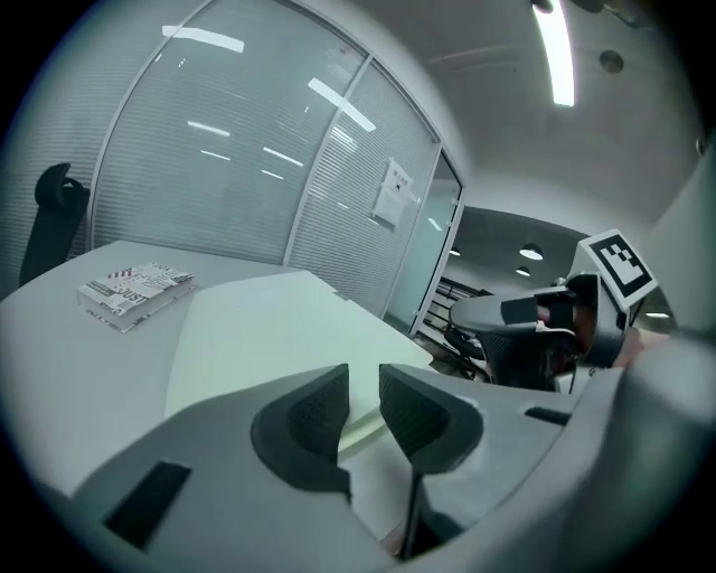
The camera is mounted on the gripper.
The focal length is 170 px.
**Question:** Which is more close to camera, point 505,241 or point 338,265?
**Answer:** point 338,265

**Question:** From the camera, how far is point 493,358 in cm? Leave out the unit.
**Answer:** 13.3

**Question:** Please report the distance between the lens and point 229,281. Report lengths in cm. Leave out the unit.
**Answer:** 47.1

**Question:** In this image, which is closer: point 405,130 or point 508,249?
**Answer:** point 405,130

**Question:** camera to point 305,148 distance pls
Report lengths in cm. Leave out the unit.
**Answer:** 75.3

